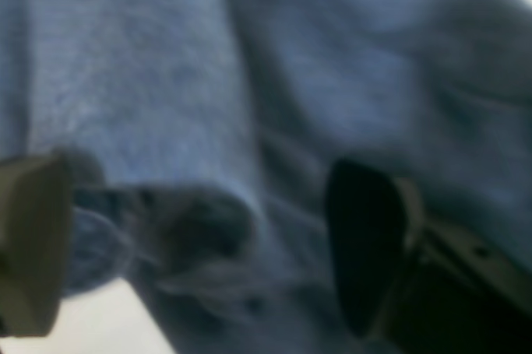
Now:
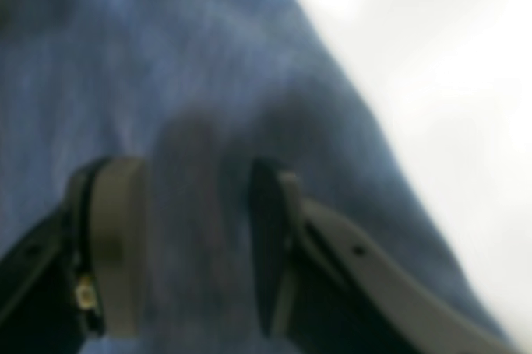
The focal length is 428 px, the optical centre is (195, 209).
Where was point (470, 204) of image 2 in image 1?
out of view
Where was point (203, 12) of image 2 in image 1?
out of view
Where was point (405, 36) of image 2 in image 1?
out of view
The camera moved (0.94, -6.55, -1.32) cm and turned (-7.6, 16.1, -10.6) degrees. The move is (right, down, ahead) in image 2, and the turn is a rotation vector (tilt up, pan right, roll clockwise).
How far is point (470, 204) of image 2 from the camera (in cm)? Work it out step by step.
In image 1: out of view, so can't triangulate
Depth by eye: about 16.2 cm
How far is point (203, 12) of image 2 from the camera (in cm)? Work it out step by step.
In image 1: out of view, so can't triangulate
Depth by eye: about 15.6 cm
